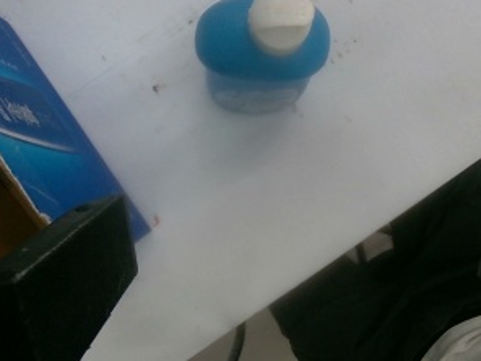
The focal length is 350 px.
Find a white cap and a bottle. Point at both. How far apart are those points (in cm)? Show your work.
White cap: pixel (281, 17), depth ≈ 17.6 cm
Bottle: pixel (260, 34), depth ≈ 18.4 cm
Difference across the image ≈ 1.2 cm
Depth difference = 18.4 - 17.6 = 0.8 cm
Distance = √(difference across the image² + depth difference²) = √(1.2² + 0.8²) = 1.4 cm
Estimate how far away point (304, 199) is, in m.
0.386
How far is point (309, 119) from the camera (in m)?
0.378
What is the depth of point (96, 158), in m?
0.341
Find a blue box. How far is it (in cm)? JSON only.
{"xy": [54, 173], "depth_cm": 24.5}
